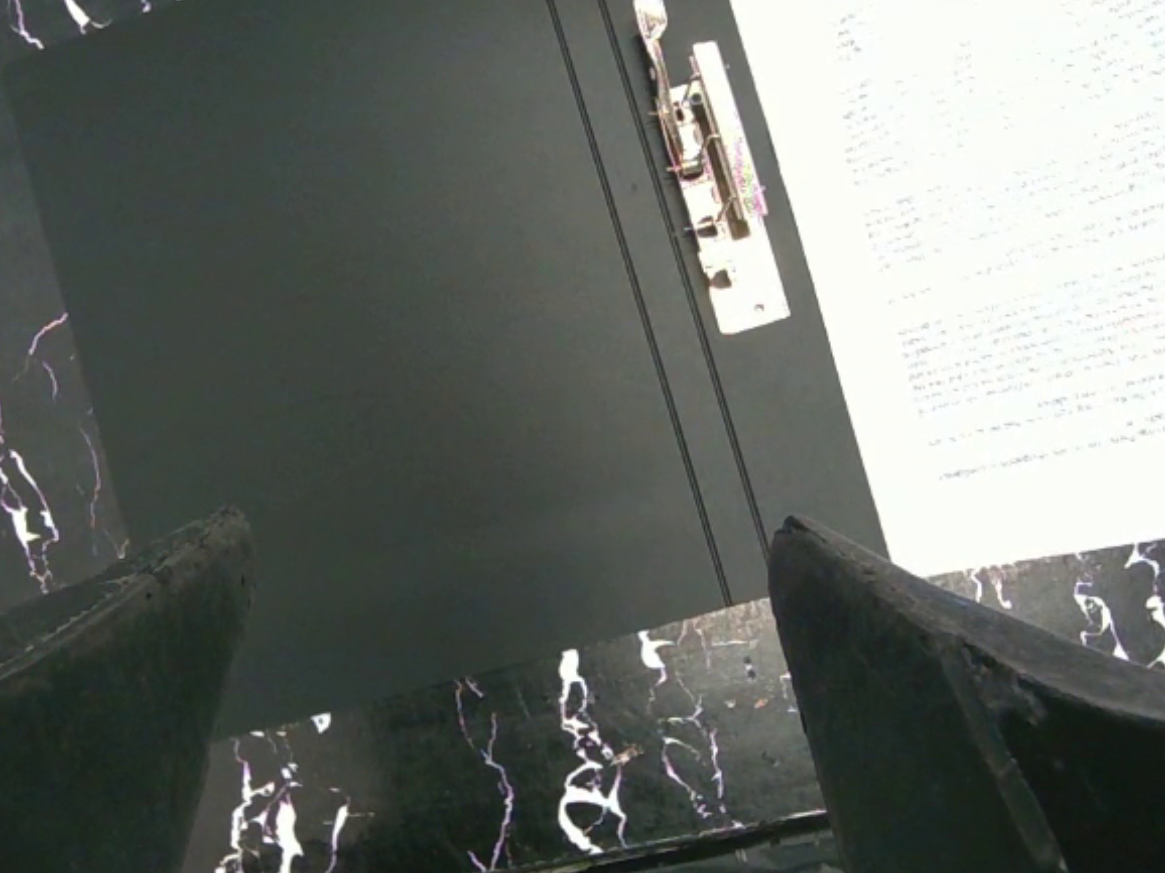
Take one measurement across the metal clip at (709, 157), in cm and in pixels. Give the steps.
Actual span ≈ 3.2 cm
Edge pixels: (670, 169), (749, 146)
Apparent span = √((749 − 670)² + (169 − 146)²) = 82 px
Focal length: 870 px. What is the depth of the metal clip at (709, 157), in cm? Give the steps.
Depth = focal length × actual span / apparent span = 870 × 3.2 / 82 = 34.0 cm
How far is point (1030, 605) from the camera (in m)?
0.333
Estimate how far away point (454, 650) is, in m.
0.355
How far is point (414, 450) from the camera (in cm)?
35.6
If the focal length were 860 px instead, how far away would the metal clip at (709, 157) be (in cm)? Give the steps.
Depth = focal length × actual span / apparent span = 860 × 3.2 / 82 = 33.6 cm
